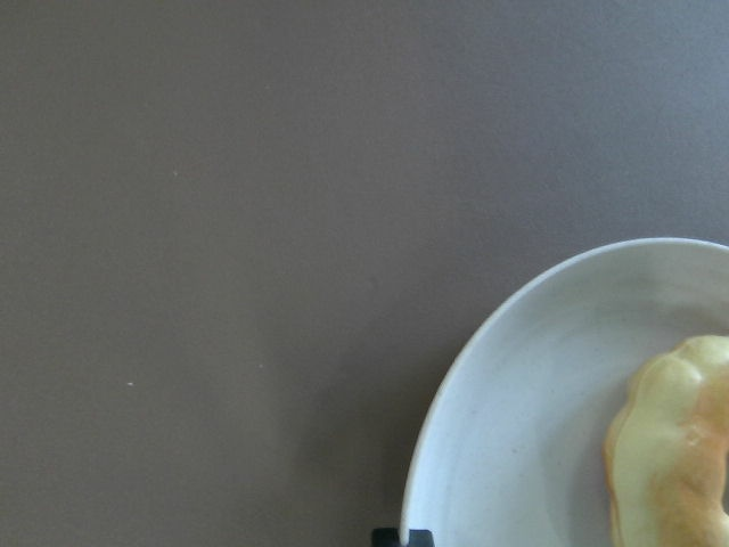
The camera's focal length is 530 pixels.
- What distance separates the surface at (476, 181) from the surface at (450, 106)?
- 1.3 inches
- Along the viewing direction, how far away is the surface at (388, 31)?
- 8.6 inches
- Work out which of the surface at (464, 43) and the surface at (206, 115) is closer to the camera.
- the surface at (206, 115)
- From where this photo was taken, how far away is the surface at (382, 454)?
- 7.6 inches
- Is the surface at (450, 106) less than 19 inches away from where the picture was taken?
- yes
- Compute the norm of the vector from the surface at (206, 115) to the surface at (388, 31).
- 3.3 inches
